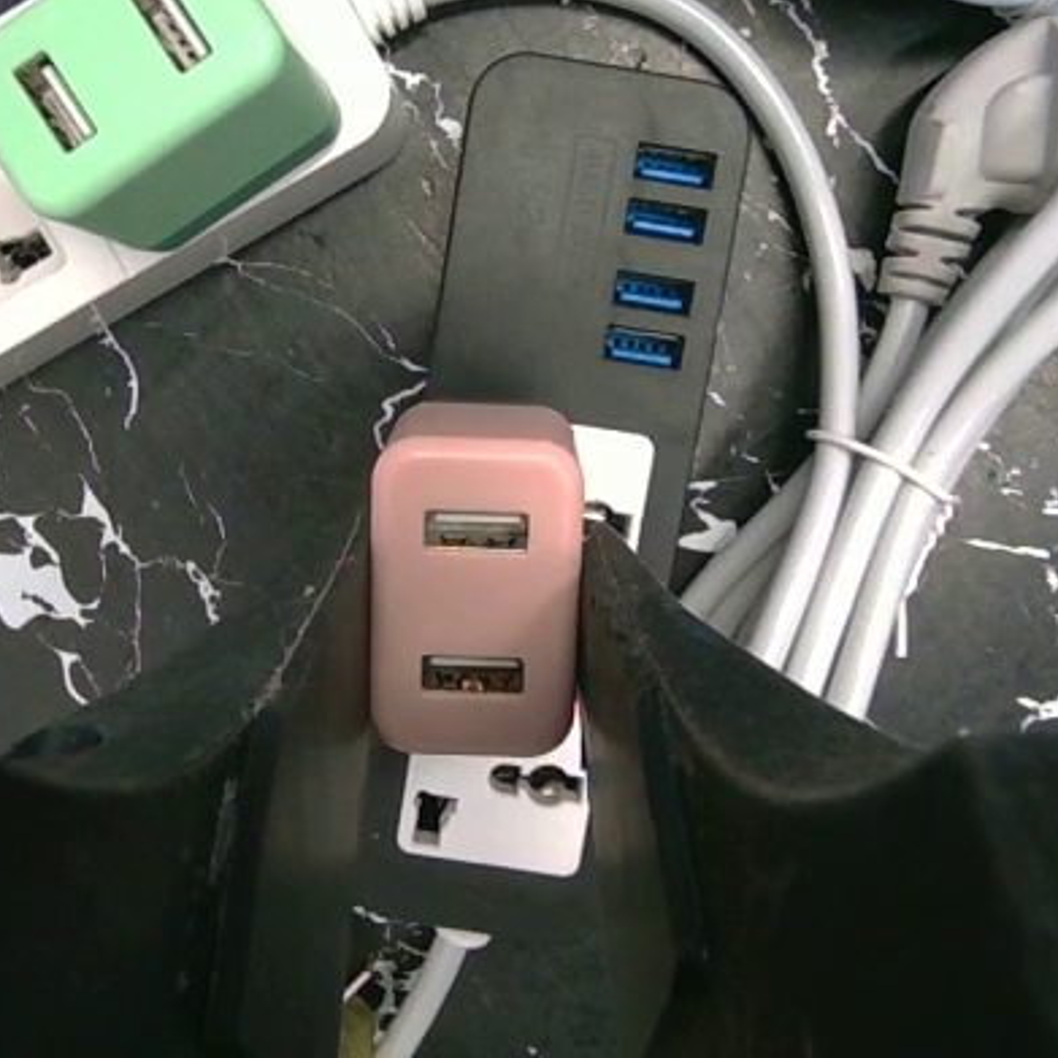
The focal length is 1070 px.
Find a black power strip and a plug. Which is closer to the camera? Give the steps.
Black power strip: at (602, 171), depth ≈ 17.9 cm
Plug: at (144, 98), depth ≈ 13.3 cm
Compare the depths: 13.3 < 17.9
Closer to the camera: plug
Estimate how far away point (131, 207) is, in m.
0.145
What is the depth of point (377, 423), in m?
0.215
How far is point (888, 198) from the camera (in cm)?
20.9
